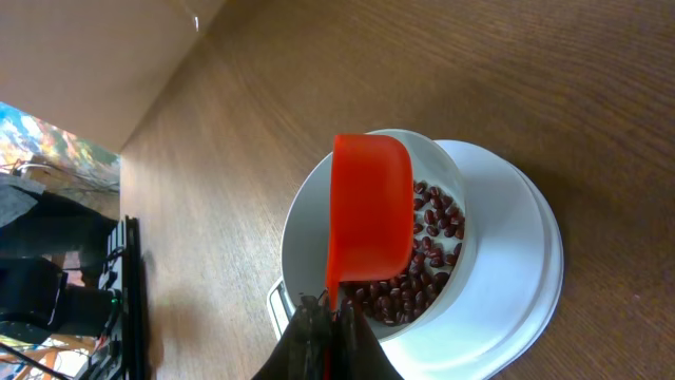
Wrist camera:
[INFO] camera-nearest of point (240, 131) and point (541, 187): point (541, 187)
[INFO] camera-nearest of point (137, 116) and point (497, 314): point (497, 314)
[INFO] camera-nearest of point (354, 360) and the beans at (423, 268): point (354, 360)
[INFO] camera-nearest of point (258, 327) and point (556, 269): point (556, 269)
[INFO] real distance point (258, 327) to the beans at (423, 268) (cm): 19.9
